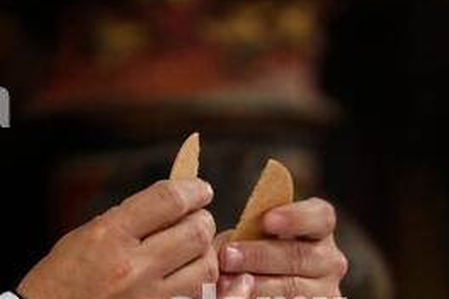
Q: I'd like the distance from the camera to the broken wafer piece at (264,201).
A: approx. 1.32 metres
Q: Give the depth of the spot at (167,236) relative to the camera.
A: approx. 1.24 metres
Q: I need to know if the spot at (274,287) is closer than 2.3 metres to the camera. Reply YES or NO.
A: YES
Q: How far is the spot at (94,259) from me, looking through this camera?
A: approx. 1.21 metres
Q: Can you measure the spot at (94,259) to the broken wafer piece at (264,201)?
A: approx. 0.16 metres
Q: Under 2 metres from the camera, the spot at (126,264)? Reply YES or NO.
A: YES
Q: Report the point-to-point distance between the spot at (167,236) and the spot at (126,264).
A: approx. 0.04 metres
